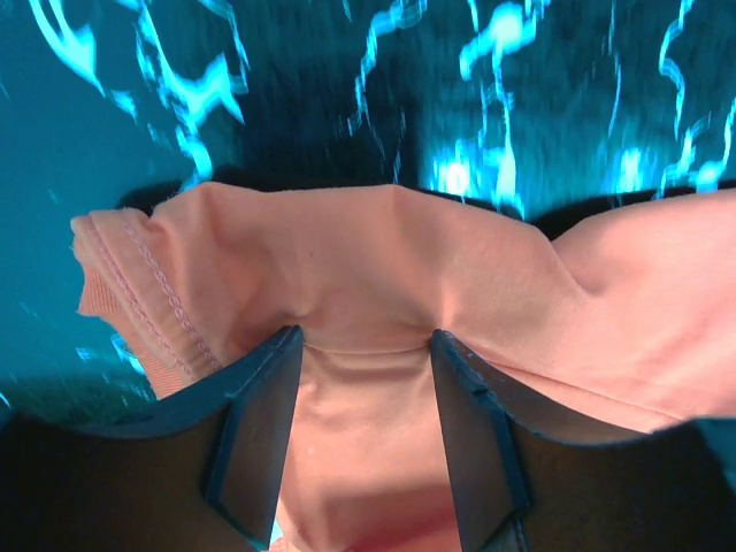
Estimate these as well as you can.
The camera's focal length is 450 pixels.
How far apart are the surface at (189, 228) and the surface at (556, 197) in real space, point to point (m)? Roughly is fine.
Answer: 0.11
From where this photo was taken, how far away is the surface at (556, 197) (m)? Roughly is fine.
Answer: 0.14
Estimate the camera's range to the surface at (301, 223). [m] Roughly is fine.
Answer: 0.13
